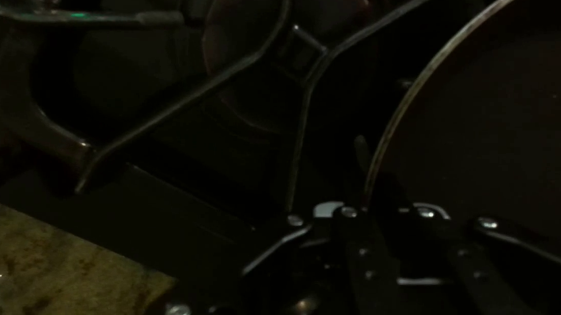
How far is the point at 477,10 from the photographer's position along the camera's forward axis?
0.717 ft

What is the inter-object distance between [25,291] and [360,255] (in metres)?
0.264

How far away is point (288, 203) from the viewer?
0.622ft

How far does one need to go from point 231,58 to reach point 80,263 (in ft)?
0.585

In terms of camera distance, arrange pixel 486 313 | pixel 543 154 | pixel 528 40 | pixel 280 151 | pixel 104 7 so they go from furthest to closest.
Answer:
pixel 280 151, pixel 104 7, pixel 543 154, pixel 528 40, pixel 486 313

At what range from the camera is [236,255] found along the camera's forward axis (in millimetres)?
104

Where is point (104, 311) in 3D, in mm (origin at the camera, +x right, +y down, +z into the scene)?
(-126, 111, 273)

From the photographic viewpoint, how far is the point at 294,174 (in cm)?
18.5

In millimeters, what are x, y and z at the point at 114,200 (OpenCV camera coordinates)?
(-104, 27, 239)

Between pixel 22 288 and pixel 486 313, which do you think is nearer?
pixel 486 313

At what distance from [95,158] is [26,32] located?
0.067 metres

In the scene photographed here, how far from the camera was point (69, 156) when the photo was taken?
7.73 inches

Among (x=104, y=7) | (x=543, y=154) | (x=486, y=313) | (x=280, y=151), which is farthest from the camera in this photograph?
(x=280, y=151)

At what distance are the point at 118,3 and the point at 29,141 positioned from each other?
3.29 inches

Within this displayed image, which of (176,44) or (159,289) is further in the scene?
(159,289)

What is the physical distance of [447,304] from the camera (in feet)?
0.283

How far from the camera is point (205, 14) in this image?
0.180 metres

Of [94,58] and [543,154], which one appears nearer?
[543,154]

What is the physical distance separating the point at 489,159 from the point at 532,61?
4.5 cm

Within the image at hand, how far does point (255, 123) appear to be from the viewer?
202 millimetres

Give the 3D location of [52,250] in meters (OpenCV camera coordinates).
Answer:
(-0.150, 0.061, 0.252)

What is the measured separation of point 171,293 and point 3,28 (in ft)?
0.620

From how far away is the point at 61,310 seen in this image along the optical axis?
0.270 metres
